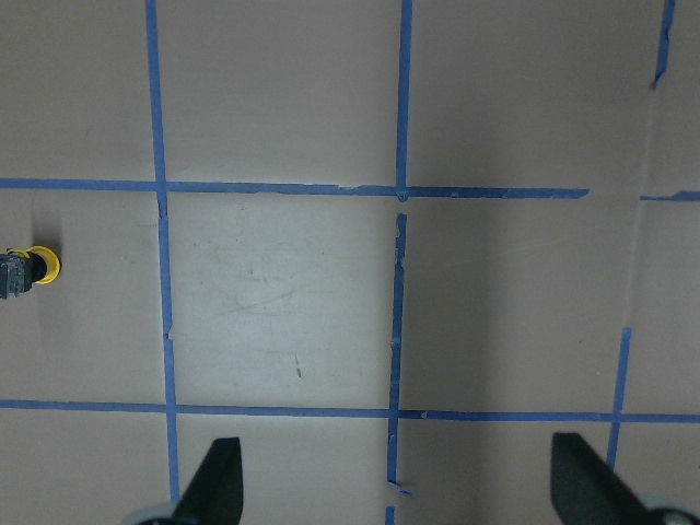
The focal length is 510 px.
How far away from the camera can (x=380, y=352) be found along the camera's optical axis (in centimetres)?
53.6

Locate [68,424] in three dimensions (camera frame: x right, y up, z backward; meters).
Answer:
(-0.311, -0.175, -0.553)

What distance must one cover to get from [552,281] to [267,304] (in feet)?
0.967

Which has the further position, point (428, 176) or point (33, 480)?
point (33, 480)

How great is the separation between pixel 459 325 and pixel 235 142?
293mm

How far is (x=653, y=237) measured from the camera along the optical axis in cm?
51.1

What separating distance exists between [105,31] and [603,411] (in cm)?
63.4

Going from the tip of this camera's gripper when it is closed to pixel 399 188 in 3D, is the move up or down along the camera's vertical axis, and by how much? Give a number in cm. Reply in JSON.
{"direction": "up", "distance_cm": 13.3}

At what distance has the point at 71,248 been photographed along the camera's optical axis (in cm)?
51.8

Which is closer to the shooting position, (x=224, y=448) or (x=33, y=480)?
(x=224, y=448)

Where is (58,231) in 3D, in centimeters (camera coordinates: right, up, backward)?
(-29.9, 3.4, -51.4)

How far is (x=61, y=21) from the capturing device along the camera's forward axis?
18.77 inches

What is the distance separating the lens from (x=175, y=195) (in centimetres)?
50.7

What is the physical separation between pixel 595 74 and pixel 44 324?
60.9 cm

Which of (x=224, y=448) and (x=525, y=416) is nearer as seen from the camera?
(x=224, y=448)

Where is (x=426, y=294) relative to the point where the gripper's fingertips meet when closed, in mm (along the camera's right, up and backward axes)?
(63, 26, -363)

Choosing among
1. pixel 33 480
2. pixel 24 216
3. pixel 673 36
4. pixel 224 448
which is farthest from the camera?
pixel 33 480

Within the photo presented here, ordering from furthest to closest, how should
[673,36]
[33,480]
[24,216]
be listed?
1. [33,480]
2. [24,216]
3. [673,36]

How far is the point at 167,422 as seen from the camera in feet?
1.812

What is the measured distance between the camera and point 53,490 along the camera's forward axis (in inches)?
22.37

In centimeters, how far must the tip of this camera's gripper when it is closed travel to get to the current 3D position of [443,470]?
44.4

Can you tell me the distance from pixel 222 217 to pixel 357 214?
135 millimetres

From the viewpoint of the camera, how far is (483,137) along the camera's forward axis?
494 millimetres

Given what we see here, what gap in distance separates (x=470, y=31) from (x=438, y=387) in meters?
0.358

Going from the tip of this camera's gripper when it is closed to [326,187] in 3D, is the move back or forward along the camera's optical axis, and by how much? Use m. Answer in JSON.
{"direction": "forward", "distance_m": 0.344}

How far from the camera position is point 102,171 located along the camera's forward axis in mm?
502

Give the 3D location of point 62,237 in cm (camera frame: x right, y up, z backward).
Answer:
(-29.5, 2.7, -51.5)
